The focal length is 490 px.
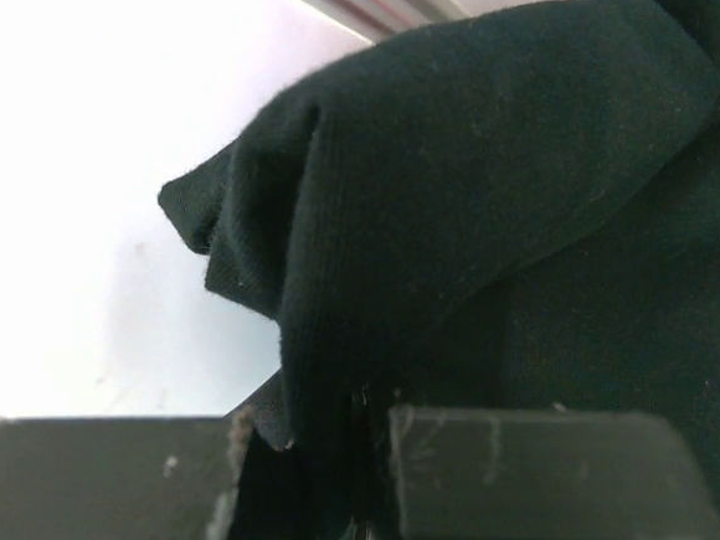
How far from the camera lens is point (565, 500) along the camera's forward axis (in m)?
0.031

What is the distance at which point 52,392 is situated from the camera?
0.498 ft

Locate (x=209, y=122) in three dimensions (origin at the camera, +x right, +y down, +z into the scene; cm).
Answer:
(-5.8, -5.6, 18.5)

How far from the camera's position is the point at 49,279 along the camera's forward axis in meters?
0.147

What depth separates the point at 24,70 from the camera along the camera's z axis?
135mm

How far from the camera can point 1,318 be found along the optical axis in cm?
13.8

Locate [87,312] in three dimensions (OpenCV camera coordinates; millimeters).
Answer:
(-90, 14, 158)

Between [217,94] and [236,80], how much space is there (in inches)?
0.45

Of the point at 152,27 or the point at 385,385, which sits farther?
the point at 152,27

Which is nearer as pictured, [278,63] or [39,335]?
[39,335]

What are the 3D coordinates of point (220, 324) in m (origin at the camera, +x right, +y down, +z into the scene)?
(-0.058, 0.023, 0.202)

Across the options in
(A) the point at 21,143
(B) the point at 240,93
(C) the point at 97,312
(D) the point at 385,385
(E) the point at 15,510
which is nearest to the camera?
(E) the point at 15,510

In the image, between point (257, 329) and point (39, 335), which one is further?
point (257, 329)

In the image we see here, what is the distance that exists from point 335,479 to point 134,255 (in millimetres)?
119

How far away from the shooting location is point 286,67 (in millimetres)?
213

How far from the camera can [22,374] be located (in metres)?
0.144

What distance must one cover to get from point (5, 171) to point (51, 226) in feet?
0.063

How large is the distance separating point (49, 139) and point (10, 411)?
82mm

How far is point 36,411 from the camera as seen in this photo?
15.0 centimetres

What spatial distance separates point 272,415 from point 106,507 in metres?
0.055

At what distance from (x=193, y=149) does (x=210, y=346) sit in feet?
0.258

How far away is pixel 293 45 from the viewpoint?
21.5 cm

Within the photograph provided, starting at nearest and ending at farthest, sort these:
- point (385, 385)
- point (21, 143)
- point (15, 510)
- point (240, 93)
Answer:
point (15, 510), point (385, 385), point (21, 143), point (240, 93)
